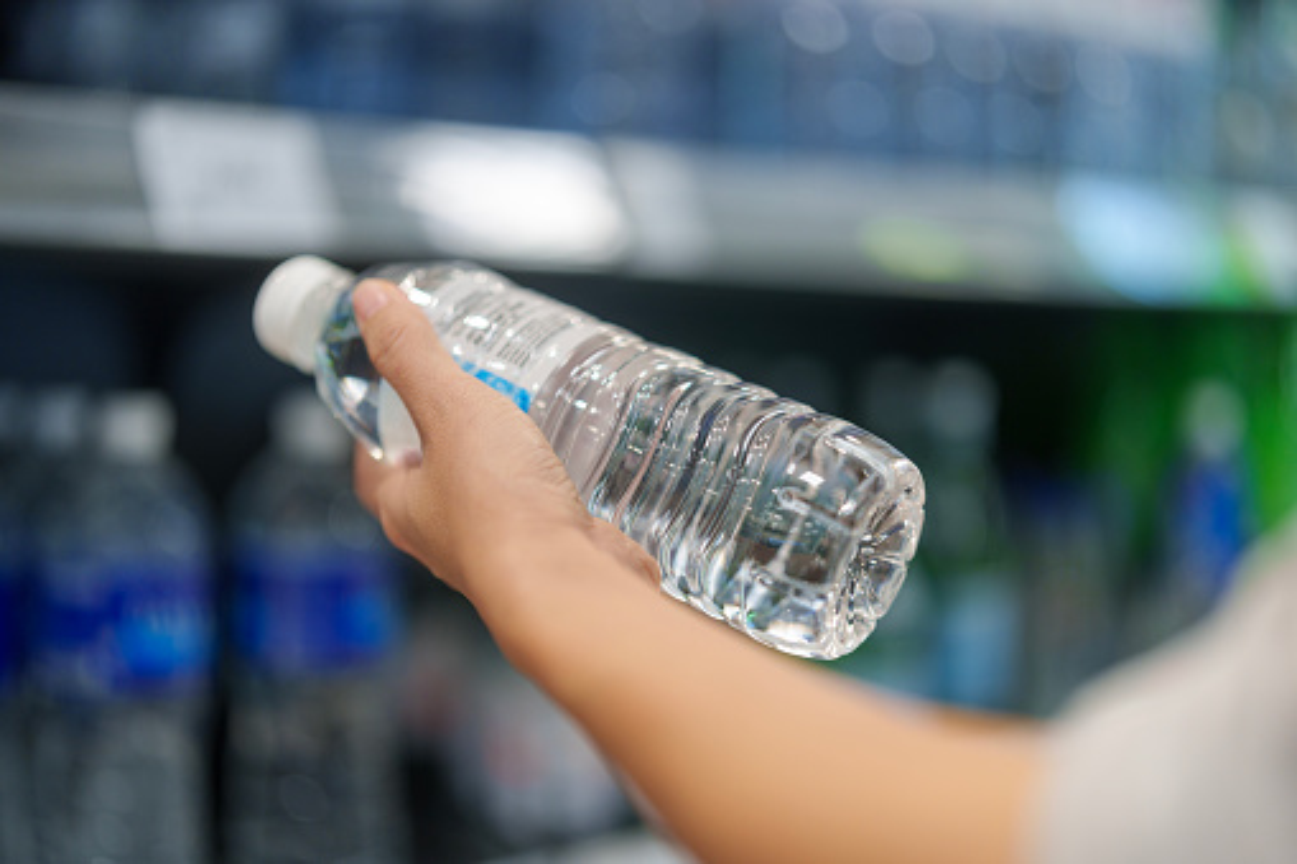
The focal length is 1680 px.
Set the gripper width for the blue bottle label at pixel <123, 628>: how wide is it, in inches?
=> Close to 2.5 in.
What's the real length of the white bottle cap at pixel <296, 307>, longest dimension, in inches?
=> It's 1.2 in long.
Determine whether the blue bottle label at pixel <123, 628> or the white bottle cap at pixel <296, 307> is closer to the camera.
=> That's the white bottle cap.
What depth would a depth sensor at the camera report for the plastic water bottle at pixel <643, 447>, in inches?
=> 19.1 in, roughly.
